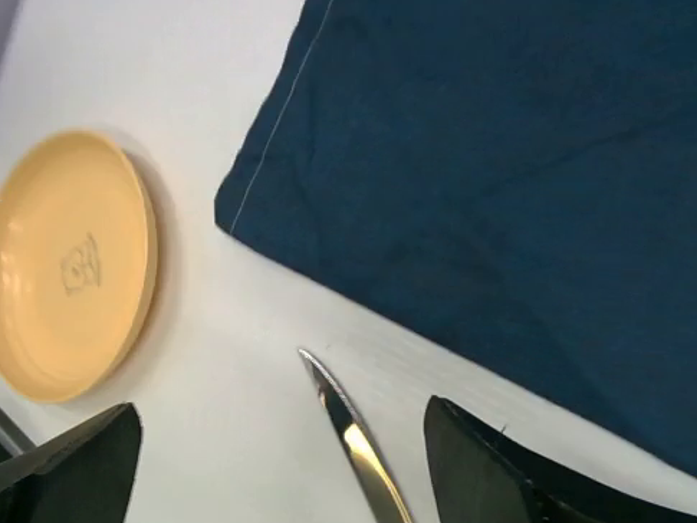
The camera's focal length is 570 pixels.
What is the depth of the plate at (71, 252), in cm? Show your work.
Physical span ~ 19.5 cm
Edges: (67, 132), (67, 400)
Span in pixels = 400 - 132 = 268 px
Depth = focal length * physical span / span in pixels = 570 * 19.5 / 268 = 41.5 cm
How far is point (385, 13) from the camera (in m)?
0.301
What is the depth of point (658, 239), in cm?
22.8
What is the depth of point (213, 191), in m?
0.357
